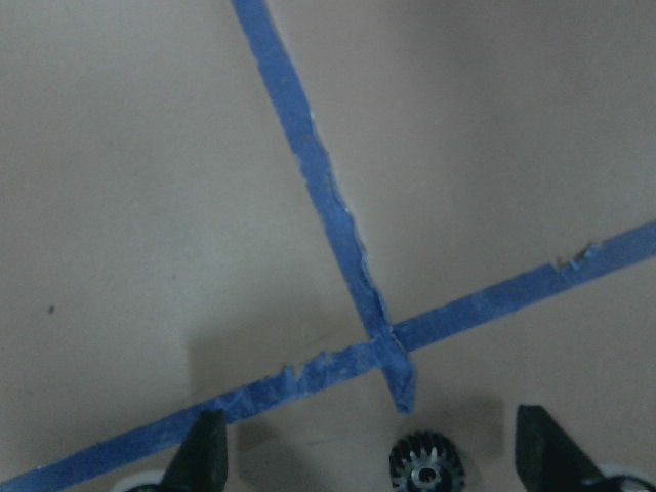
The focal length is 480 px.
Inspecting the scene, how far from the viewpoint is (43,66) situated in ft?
0.453

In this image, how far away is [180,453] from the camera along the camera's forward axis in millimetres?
119

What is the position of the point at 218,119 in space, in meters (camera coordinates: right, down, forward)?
(-0.033, -0.038, 0.140)

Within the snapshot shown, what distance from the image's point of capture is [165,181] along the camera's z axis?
0.142m

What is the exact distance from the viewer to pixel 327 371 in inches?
5.88

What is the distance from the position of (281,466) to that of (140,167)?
104 mm

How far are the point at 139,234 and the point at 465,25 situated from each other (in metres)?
0.114

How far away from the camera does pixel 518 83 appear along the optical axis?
0.137m

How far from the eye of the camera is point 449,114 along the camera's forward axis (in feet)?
0.455

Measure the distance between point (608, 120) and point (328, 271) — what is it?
9.3 centimetres

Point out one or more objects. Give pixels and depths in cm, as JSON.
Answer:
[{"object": "bearing gear", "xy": [425, 466], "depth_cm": 14.5}]

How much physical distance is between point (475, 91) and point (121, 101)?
10.3 centimetres

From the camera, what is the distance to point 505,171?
14.1cm

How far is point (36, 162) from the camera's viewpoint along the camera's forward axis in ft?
0.466

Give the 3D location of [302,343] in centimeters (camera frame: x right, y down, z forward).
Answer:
(-0.9, 3.0, 14.8)
